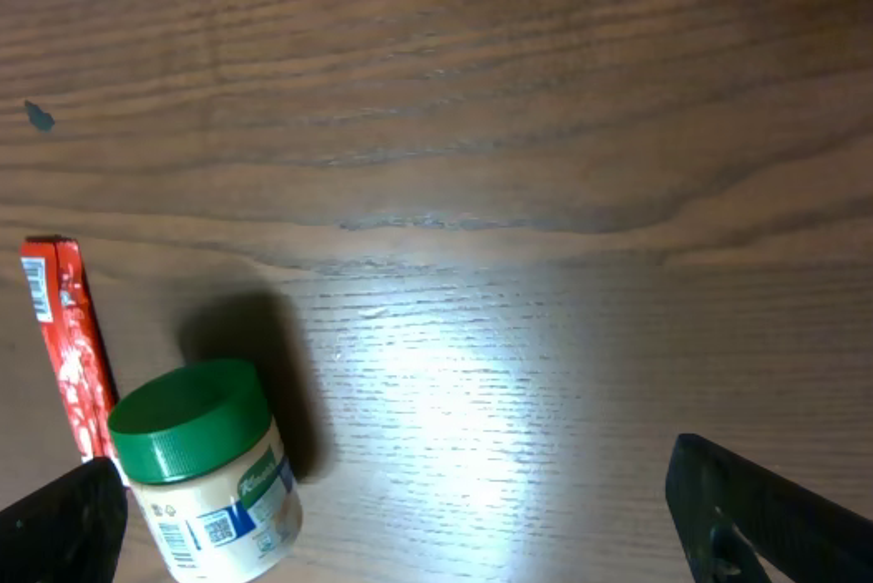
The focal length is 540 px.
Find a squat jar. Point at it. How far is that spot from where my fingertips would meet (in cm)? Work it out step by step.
Where the fingertips would meet: pixel (380, 494), depth ≈ 9.5 cm
Squat jar: pixel (208, 474), depth ≈ 21.3 cm
Forward = object depth − fingertip depth = 21.3 − 9.5 = 11.8 cm
Right of the fingertips ≈ -6.9 cm
Down from the fingertips ≈ 3.6 cm
Distance = √(forward² + right² + down²) = √(11.8² + (-6.9)² + 3.6²) = 14.1 cm
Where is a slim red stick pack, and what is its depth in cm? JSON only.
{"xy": [68, 341], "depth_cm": 28.0}
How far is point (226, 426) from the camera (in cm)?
21.5
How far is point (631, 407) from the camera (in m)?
0.220
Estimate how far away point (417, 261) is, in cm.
22.1
